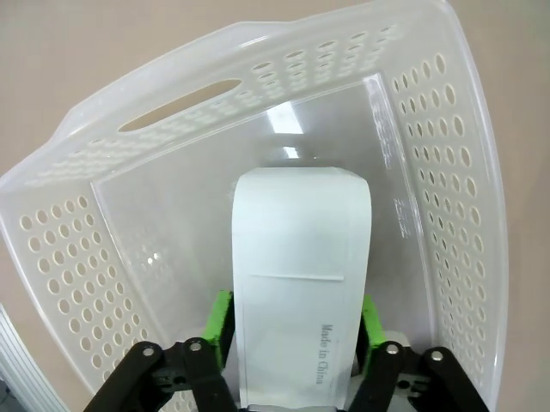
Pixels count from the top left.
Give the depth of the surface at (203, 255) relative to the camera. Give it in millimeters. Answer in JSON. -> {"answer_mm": 185}
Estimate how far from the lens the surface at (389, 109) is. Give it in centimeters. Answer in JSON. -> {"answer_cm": 14.7}
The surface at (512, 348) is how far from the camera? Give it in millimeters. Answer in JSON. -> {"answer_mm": 161}
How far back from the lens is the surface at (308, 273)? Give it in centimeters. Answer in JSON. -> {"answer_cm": 9.9}
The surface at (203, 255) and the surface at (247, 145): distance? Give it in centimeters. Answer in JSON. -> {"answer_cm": 7.0}
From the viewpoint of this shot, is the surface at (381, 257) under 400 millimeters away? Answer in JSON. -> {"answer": true}
